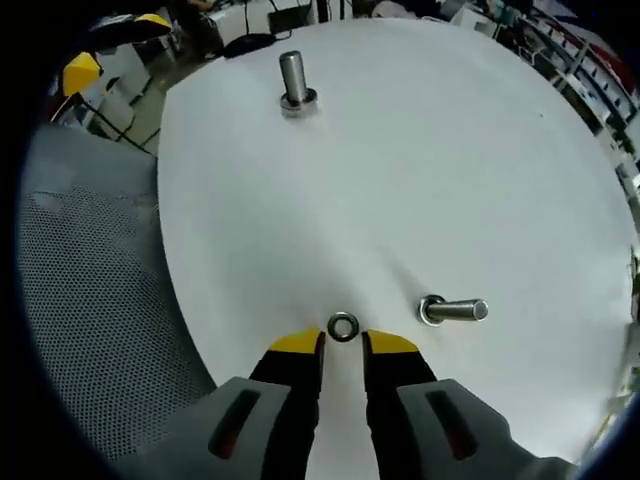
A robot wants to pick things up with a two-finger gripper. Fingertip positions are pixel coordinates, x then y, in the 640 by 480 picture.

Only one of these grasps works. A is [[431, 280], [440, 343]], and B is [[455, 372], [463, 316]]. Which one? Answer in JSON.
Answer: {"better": "A", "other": "finger_hits_object"}

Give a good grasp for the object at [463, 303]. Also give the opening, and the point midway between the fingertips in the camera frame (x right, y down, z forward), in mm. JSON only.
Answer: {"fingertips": [[447, 339], [452, 280]], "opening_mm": 32, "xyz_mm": [60, 37, 94]}

